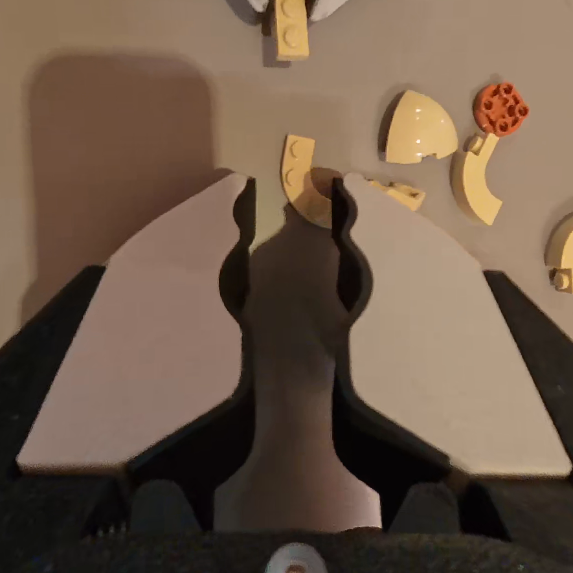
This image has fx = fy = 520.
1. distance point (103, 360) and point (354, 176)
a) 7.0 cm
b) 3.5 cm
a)
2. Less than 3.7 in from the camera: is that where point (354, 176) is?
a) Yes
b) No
b)
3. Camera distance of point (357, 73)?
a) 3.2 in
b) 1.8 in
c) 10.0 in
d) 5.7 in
d)
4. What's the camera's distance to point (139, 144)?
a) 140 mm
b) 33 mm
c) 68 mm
a)
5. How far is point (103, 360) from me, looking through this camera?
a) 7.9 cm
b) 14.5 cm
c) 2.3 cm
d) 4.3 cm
a)
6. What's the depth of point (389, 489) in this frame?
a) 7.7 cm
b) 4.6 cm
a)
